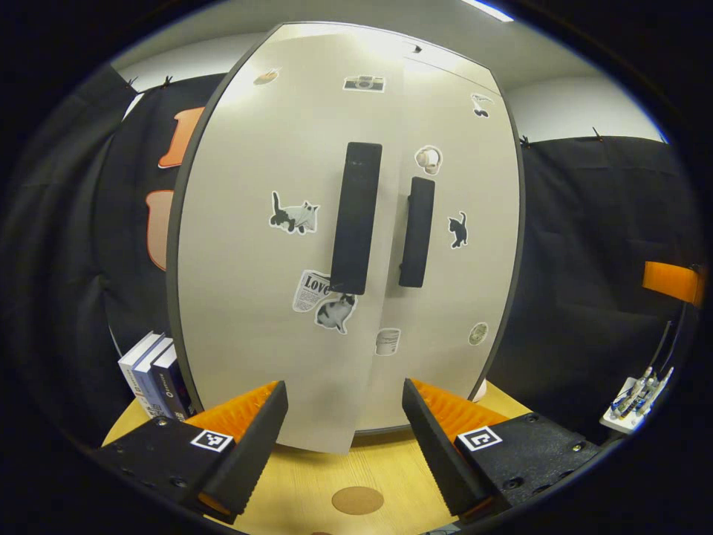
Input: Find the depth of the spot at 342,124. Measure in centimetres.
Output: 24.6 centimetres.
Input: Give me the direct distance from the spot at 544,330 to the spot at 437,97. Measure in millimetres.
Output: 1083 millimetres.
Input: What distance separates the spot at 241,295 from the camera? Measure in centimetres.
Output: 25.6 centimetres.
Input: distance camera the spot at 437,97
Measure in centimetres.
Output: 26.7 centimetres.
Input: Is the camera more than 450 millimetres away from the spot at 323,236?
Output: No.
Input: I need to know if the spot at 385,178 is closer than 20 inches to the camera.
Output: Yes.
